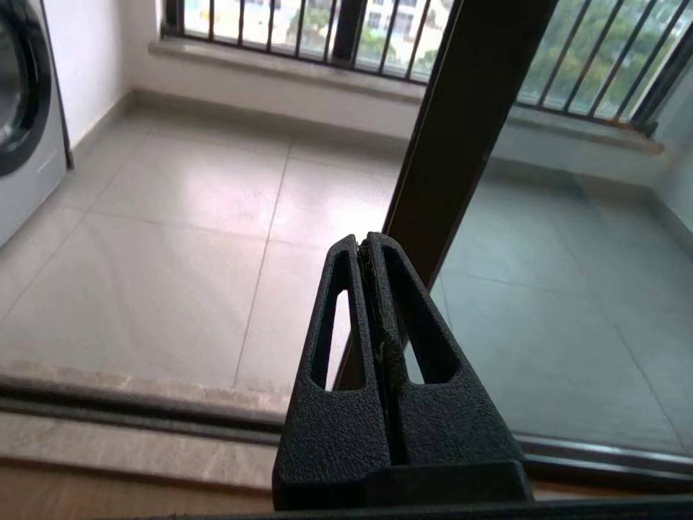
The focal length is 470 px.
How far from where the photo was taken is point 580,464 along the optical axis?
113.8cm

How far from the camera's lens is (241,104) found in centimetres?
213.6

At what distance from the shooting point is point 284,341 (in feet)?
4.295

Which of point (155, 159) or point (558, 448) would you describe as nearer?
point (558, 448)

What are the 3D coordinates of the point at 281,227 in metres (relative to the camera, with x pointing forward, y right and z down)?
(1.663, -0.240, -0.118)

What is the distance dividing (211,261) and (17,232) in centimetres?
57.7

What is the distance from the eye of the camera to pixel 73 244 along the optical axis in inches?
54.00

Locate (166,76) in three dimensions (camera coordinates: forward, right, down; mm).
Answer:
(2047, -811, -820)

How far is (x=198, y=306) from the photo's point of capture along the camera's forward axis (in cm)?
131.0

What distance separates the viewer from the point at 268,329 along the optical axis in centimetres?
132.3

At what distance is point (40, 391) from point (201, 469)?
0.396 metres

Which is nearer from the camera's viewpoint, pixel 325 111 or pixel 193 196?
pixel 193 196

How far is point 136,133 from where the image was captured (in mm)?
1881

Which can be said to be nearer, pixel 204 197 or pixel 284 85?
pixel 204 197

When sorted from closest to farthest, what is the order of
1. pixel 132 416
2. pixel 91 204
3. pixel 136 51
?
pixel 132 416
pixel 91 204
pixel 136 51

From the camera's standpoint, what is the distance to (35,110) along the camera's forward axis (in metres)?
1.276

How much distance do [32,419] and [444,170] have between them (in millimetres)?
951

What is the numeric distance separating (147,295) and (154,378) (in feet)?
0.913

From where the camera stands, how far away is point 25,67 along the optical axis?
4.028 feet

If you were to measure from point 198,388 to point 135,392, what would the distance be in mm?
143

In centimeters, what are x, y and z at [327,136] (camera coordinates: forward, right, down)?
(220.1, -10.2, -58.3)

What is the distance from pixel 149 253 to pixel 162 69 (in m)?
1.047

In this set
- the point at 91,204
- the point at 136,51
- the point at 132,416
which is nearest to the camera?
the point at 132,416
